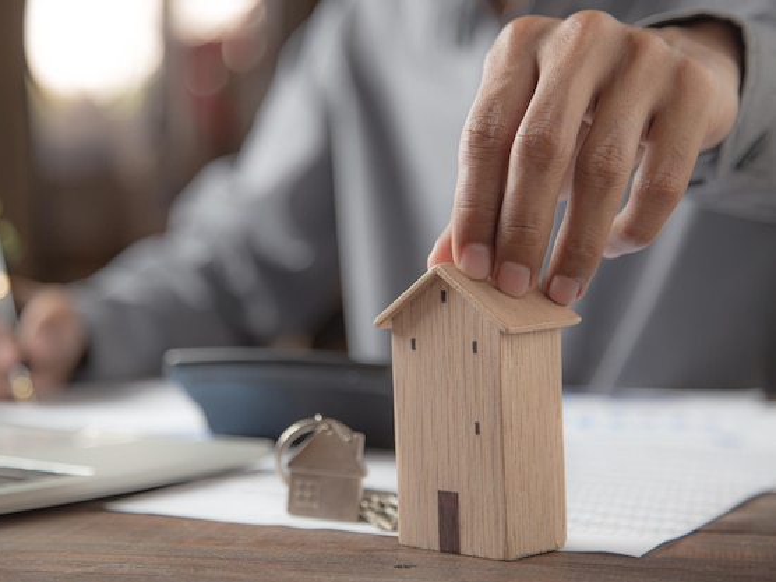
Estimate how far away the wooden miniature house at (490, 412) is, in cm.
71.4
